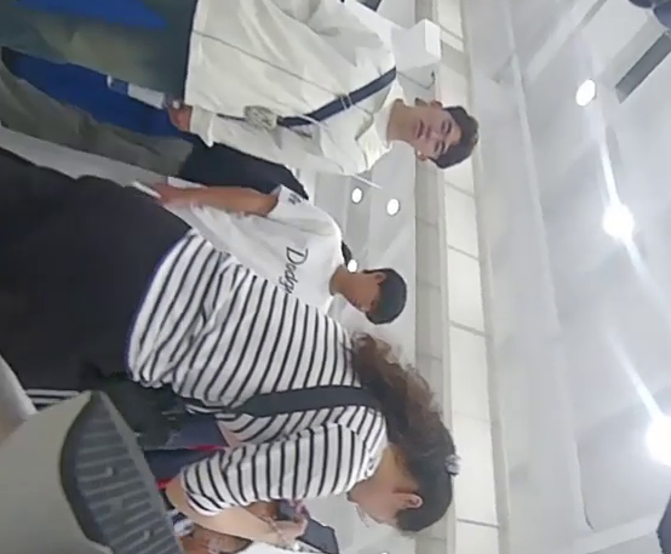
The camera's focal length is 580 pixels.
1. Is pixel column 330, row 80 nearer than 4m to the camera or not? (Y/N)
Y
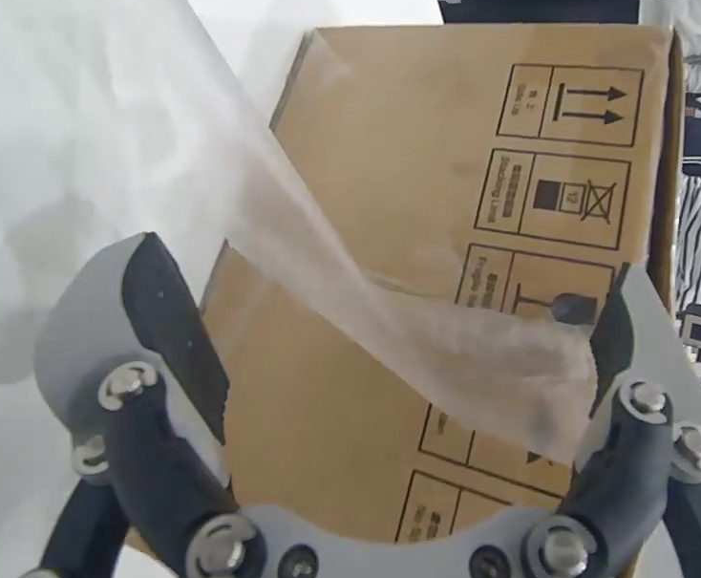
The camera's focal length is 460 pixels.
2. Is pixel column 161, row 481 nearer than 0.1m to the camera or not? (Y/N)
Y
